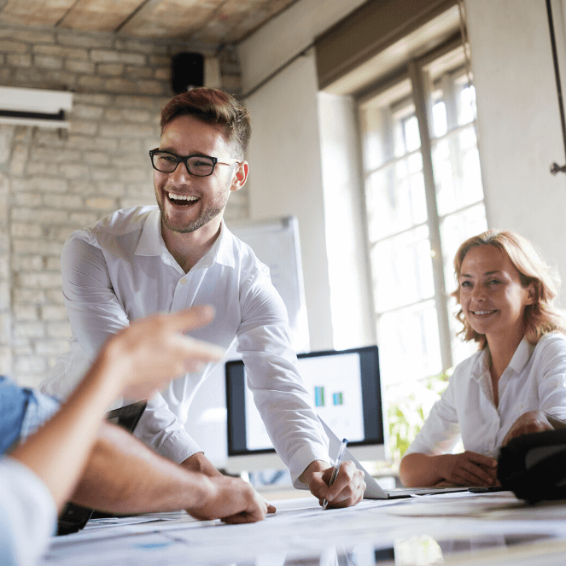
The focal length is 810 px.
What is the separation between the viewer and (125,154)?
5.64 metres

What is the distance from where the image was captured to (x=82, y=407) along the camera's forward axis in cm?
64

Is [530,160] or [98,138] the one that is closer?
[530,160]

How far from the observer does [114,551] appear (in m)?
0.98

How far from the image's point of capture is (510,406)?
7.69 ft

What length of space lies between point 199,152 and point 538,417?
1.09 meters

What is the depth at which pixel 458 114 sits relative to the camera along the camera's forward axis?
4637 millimetres

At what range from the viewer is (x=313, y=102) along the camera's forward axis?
5.25 metres

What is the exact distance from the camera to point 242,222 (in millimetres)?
4347

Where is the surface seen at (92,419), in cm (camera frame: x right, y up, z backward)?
(-15, -11, -65)

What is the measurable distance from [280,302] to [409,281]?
284 centimetres

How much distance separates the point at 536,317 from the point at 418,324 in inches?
93.4

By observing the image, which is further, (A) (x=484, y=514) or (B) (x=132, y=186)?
(B) (x=132, y=186)

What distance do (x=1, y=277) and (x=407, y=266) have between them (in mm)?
2547

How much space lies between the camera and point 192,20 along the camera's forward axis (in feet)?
18.2

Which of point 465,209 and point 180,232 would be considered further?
point 465,209

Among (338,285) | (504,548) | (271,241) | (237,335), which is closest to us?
(504,548)

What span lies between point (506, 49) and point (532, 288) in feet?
5.72

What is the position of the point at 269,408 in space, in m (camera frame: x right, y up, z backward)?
(-0.03, -0.30, -1.95)

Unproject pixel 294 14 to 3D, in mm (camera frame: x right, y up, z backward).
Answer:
(74, 1792, -5413)

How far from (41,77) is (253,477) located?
3.05m

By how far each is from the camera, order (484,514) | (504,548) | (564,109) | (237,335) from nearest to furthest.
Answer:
(504,548) → (484,514) → (237,335) → (564,109)

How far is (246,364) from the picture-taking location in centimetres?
208
